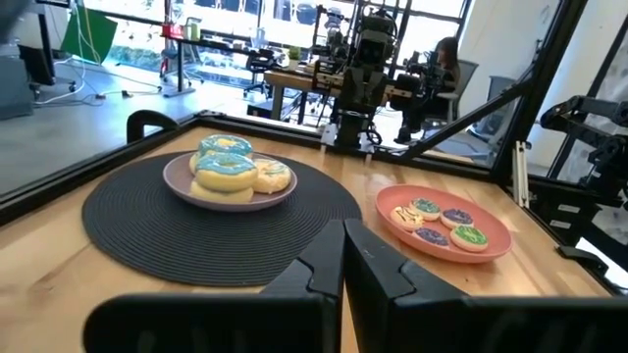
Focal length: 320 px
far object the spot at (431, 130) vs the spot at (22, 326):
the spot at (431, 130)
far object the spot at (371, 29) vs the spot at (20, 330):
the spot at (371, 29)
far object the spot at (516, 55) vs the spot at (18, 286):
the spot at (516, 55)
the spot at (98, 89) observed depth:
4071 mm
